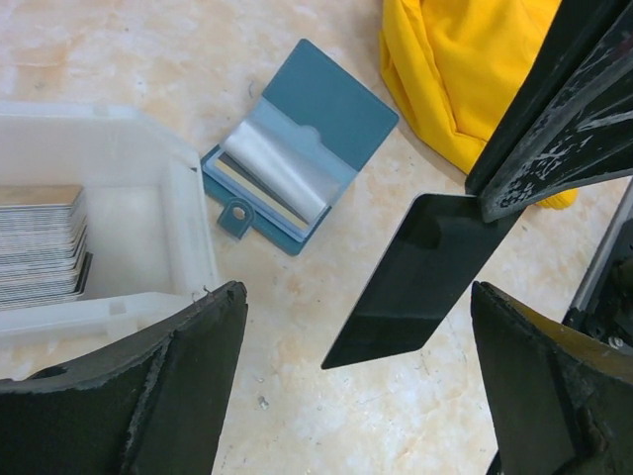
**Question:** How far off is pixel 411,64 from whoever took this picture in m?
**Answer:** 0.400

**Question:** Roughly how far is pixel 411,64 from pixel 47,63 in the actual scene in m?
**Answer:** 0.299

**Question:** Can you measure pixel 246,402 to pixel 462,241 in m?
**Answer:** 0.204

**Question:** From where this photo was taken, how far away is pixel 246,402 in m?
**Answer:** 0.285

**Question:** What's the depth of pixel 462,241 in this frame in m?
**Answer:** 0.137

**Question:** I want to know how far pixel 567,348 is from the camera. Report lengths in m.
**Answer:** 0.086

